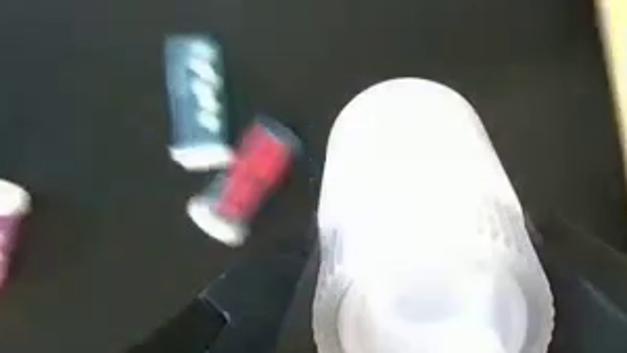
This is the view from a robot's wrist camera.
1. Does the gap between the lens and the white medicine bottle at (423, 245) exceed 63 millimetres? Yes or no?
Yes
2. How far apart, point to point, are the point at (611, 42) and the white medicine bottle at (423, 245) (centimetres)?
21.3 centimetres
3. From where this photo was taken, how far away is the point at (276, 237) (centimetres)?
37.6 centimetres
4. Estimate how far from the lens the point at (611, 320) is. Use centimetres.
7.0 centimetres
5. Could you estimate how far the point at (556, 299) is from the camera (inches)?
3.4 inches
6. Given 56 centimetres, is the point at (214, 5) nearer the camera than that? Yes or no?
Yes
